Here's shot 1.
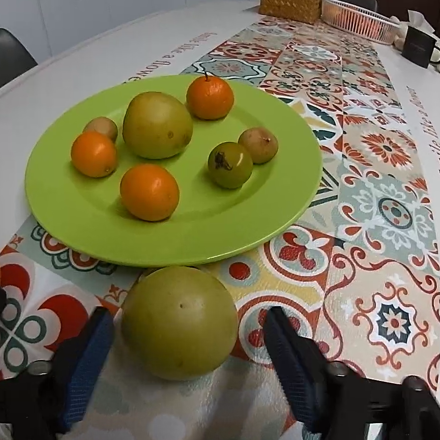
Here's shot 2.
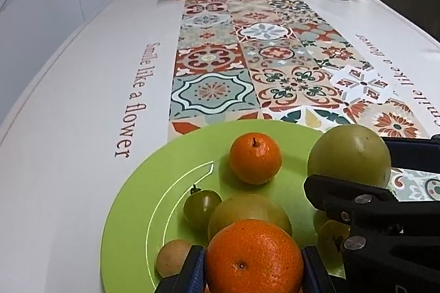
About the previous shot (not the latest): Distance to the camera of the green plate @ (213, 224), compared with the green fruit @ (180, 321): farther.
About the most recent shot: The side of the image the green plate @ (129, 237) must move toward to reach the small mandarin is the right.
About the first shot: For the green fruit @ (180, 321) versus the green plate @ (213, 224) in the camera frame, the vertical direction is down.
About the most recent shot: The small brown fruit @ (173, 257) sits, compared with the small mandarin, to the left in the photo.
